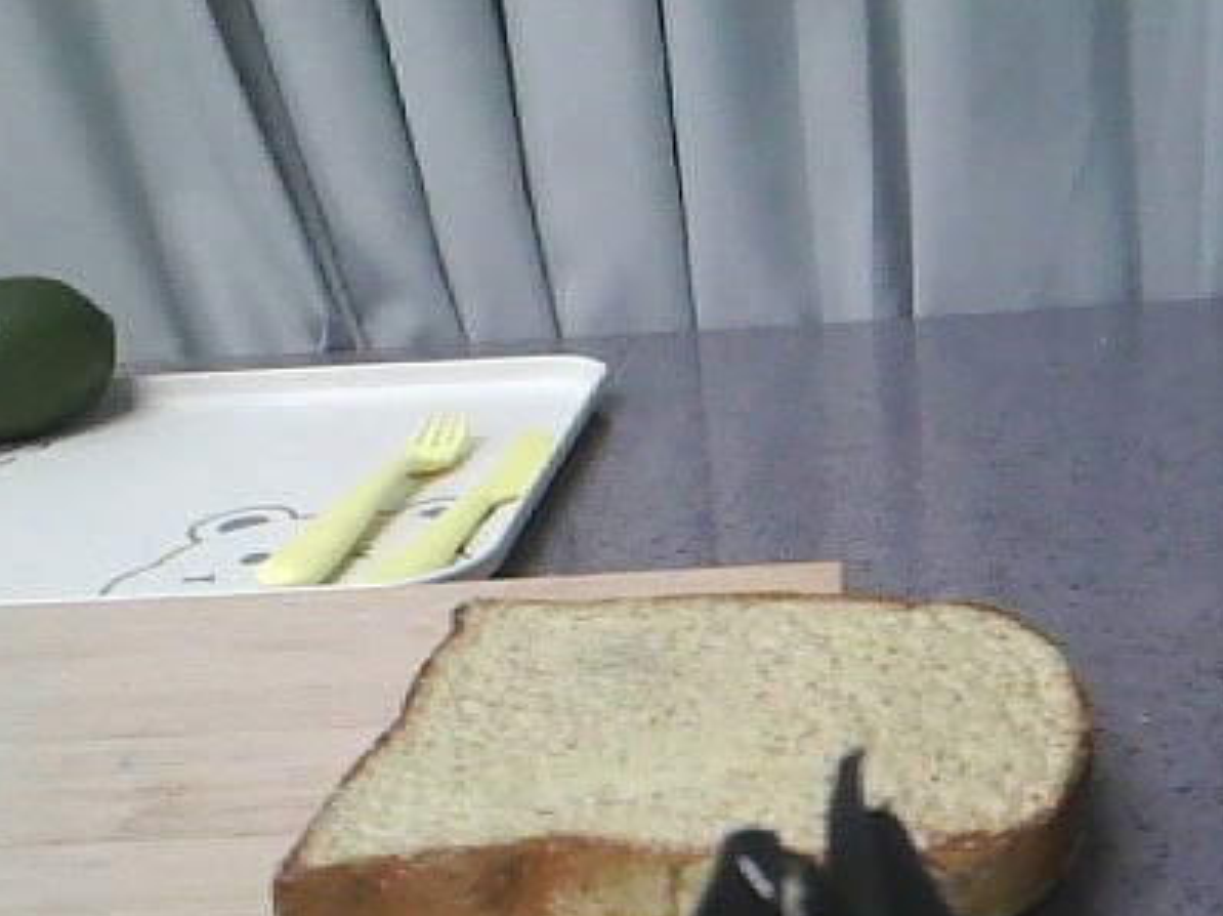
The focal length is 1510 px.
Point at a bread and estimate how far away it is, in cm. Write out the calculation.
Location: (576, 751)
Opposite edges: (340, 785), (1086, 750)
Span in the image = √((1086 - 340)² + (785 - 750)²) = 747 px
Actual span ≈ 14.1 cm
Depth = focal length · actual span / span in the image = 1510 · 14.1 / 747 = 28.5 cm
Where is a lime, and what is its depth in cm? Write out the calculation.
Location: (16, 351)
Opposite edges: (12, 278), (12, 438)
Span in the image = 438 - 278 = 160 px
Actual span ≈ 6.7 cm
Depth = focal length · actual span / span in the image = 1510 · 6.7 / 160 = 63.2 cm
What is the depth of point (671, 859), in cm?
25.6
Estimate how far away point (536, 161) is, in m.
0.759
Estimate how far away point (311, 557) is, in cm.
47.2
